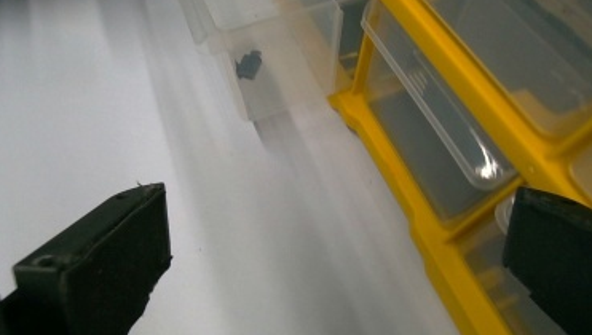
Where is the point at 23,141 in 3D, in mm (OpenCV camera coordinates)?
(-208, -20, 265)

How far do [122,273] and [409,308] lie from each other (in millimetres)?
186

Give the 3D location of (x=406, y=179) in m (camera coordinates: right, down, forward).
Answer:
(0.072, 0.008, 0.225)

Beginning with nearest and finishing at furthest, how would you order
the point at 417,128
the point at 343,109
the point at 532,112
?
the point at 532,112
the point at 417,128
the point at 343,109

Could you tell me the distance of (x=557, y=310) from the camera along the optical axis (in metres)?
0.07

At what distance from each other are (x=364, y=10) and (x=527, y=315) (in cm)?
17.7

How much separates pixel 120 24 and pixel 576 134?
0.36 m

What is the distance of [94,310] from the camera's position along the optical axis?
61 millimetres

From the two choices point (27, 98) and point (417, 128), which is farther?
point (27, 98)

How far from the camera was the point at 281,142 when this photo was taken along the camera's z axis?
10.50 inches

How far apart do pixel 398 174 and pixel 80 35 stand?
309mm

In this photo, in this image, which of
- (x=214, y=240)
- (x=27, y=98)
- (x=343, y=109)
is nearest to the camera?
(x=214, y=240)

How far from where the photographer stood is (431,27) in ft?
0.50

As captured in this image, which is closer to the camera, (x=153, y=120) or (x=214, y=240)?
(x=214, y=240)

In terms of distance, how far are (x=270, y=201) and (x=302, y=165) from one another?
0.04m

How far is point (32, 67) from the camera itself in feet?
0.99

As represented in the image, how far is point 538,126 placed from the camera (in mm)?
122

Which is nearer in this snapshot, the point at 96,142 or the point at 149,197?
the point at 149,197

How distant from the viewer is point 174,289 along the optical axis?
0.703ft

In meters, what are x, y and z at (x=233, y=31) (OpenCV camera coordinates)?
(-0.032, -0.069, 0.176)

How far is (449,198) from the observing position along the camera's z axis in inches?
7.53

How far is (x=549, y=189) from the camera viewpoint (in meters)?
0.12

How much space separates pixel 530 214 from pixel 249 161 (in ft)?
0.66
